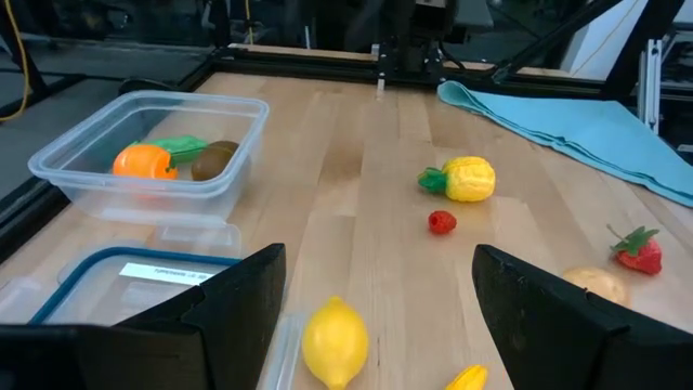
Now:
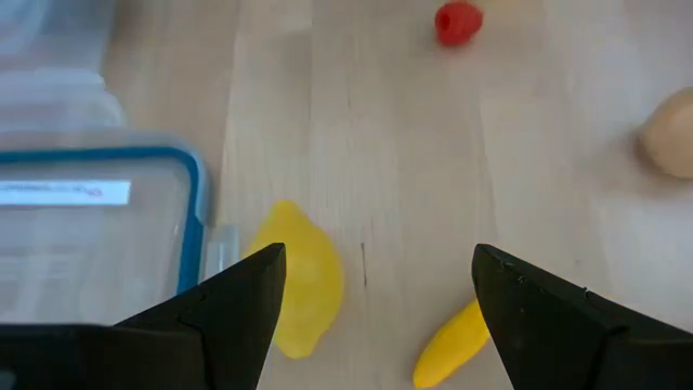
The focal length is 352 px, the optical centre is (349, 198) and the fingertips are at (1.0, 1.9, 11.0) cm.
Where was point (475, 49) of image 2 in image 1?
[453, 238]
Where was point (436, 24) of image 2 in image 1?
[429, 222]
